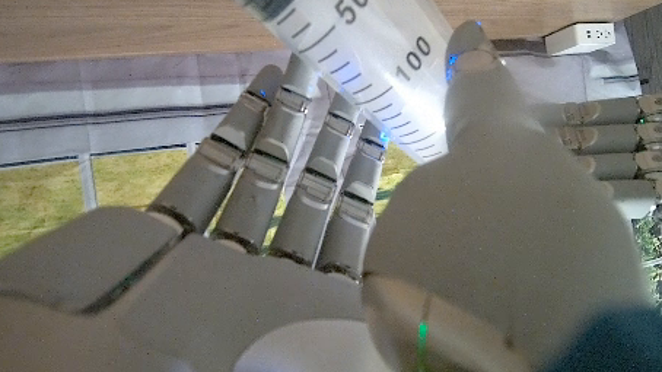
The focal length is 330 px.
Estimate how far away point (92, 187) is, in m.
0.437
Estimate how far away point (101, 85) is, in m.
0.448
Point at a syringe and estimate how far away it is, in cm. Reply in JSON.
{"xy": [356, 6], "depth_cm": 10.3}
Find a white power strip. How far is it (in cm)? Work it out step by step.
Pixel: (578, 38)
Endpoints: (545, 41), (615, 35)
Apparent size = √((615 − 545)² + (41 − 35)²) = 70 px
Actual size ≈ 15.7 cm
Distance = focal length × actual size ÷ apparent size = 330 × 15.7 ÷ 70 = 74.0 cm
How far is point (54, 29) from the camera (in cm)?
35.9
